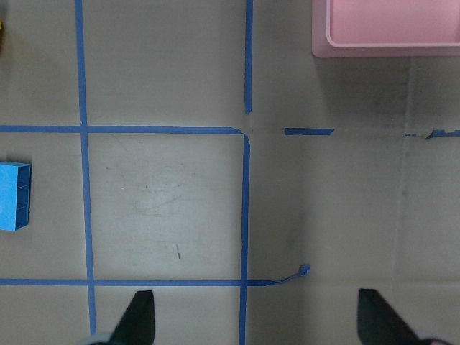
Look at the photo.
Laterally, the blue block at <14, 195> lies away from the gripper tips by 32.4cm left.
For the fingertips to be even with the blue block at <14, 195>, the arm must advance 30.9cm.
